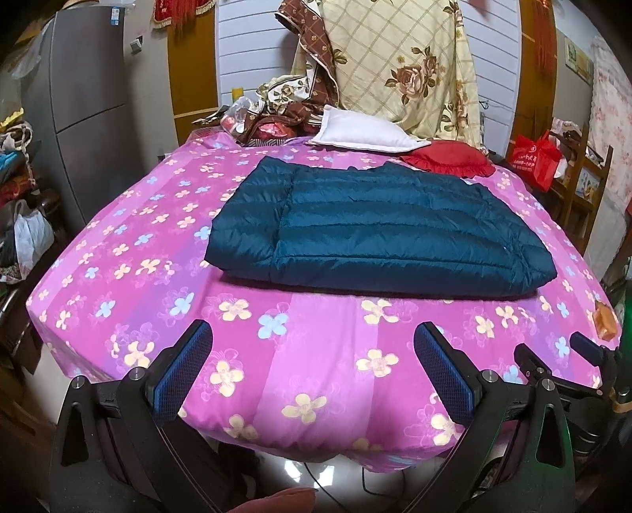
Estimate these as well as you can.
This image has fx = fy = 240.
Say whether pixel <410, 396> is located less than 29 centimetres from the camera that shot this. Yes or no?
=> Yes
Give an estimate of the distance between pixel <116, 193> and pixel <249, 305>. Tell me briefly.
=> The distance separating pixel <116, 193> and pixel <249, 305> is roughly 138.7 centimetres.
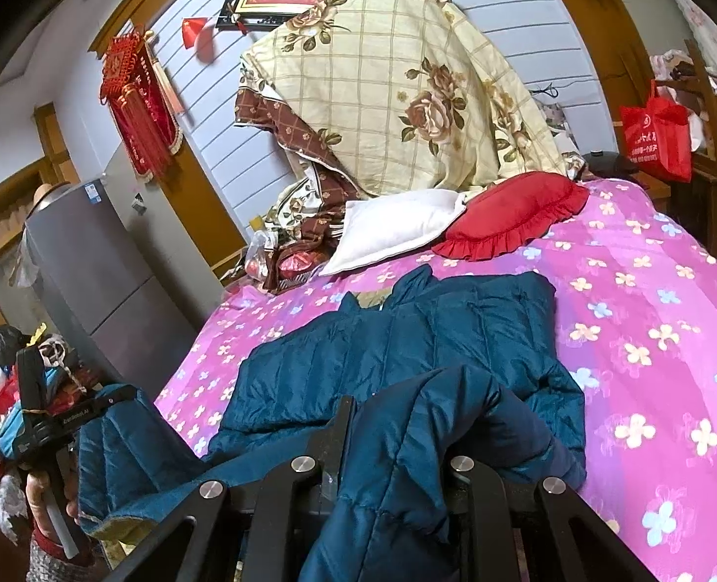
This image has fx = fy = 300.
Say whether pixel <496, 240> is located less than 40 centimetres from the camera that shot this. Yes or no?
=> No
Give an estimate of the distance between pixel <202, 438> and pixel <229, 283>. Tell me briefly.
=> The distance separating pixel <202, 438> and pixel <229, 283> is roughly 86.7 centimetres.
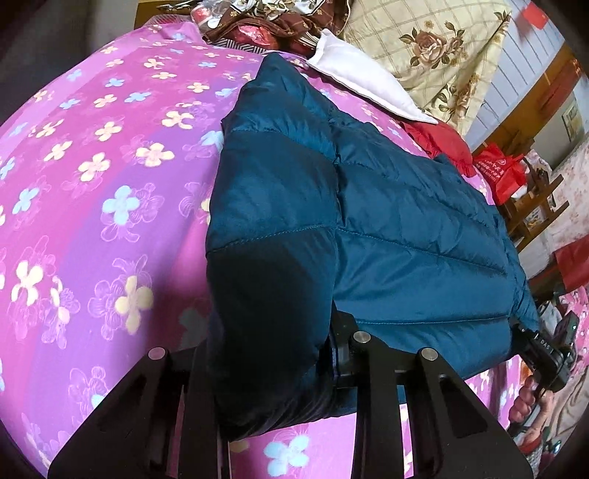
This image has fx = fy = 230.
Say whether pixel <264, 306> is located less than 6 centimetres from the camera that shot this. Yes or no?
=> No
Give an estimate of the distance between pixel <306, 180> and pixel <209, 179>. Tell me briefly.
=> The distance separating pixel <306, 180> and pixel <209, 179> is roughly 11.5 centimetres.
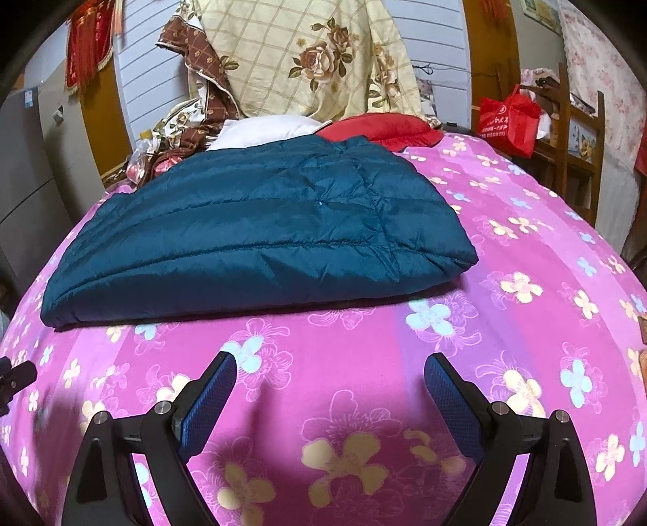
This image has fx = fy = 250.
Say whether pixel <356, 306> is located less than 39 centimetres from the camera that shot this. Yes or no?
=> Yes
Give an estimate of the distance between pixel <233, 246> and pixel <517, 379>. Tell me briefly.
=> The distance separating pixel <233, 246> and pixel <517, 379> is roughly 21.9 centimetres.
